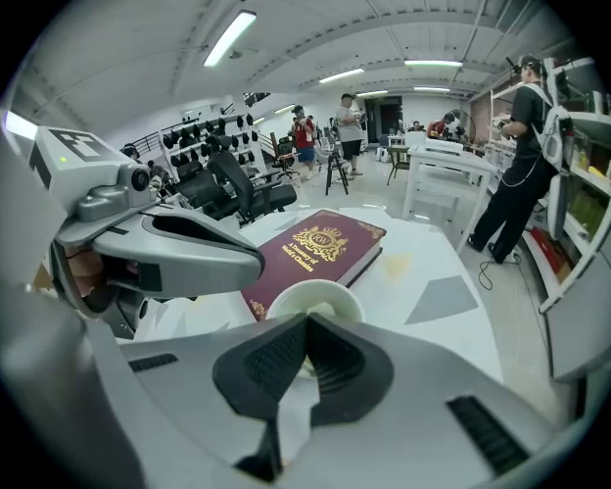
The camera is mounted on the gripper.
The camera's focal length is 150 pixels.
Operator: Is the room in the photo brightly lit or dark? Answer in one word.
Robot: Bright
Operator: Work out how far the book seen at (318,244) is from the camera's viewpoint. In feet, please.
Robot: 0.7 ft from the camera.
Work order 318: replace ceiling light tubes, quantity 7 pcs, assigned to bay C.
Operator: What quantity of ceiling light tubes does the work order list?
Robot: 7 pcs
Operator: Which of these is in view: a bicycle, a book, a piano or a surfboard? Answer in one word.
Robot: Book
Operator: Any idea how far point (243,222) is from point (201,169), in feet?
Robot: Roughly 3.2 ft in a straight line.
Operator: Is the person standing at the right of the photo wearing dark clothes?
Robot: Yes, dark clothes.
